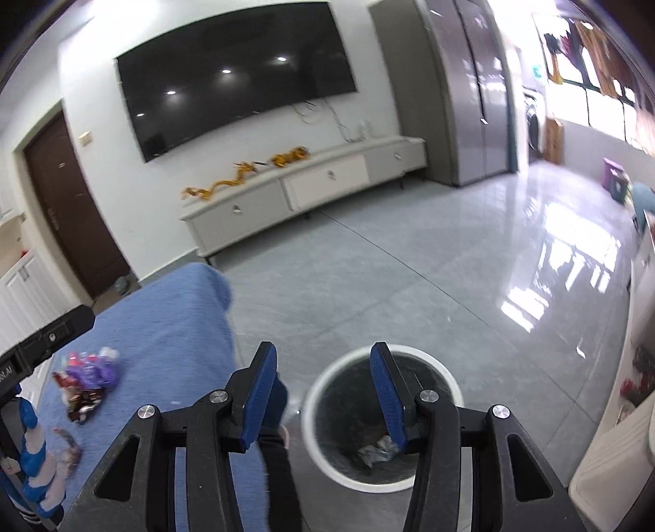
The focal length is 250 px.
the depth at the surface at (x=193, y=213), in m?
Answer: Measured from the camera, the surface at (x=193, y=213) is 1.255 m away.
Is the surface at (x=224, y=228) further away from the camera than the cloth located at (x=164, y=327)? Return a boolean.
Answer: true
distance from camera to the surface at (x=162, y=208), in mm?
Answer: From the lens, the surface at (x=162, y=208) is about 1387 mm away.
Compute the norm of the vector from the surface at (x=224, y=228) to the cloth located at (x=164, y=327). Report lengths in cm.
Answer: The straight-line distance between the surface at (x=224, y=228) and the cloth located at (x=164, y=327) is 114.6 cm.
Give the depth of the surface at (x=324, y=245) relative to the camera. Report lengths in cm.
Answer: Looking through the camera, the surface at (x=324, y=245) is about 138.9 cm away.
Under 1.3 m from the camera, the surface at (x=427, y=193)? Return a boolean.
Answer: false
